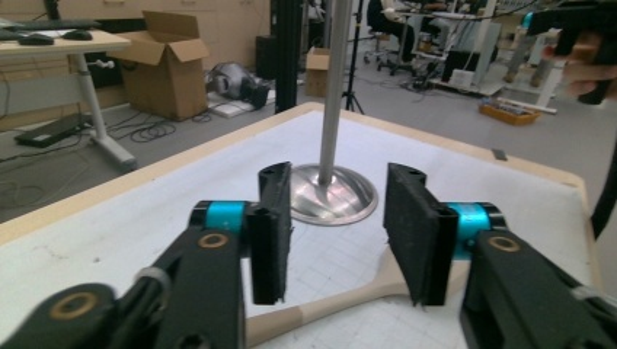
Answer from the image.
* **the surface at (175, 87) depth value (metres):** 2.0
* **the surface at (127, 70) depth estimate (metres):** 2.2
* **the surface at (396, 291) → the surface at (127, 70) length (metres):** 2.4
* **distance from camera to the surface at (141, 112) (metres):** 2.3
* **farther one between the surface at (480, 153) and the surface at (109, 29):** surface at (109, 29)
